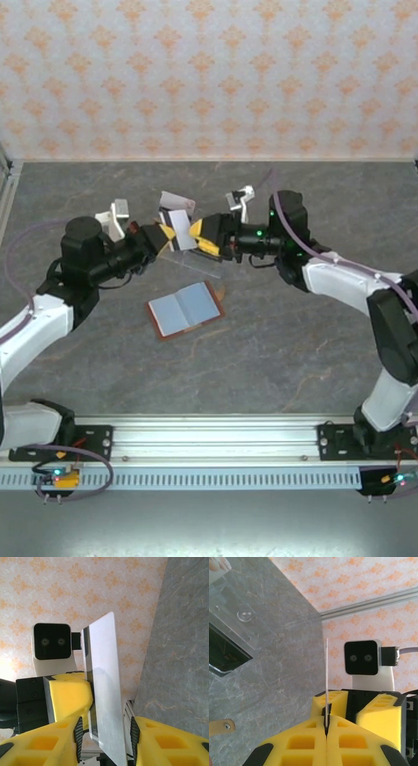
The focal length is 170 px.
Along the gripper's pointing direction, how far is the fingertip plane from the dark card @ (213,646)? To be level with the dark card @ (213,646), the gripper must still advance 0.136 metres.
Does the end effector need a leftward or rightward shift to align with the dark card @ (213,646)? Relative to the end effector, the dark card @ (213,646) falls on the left.
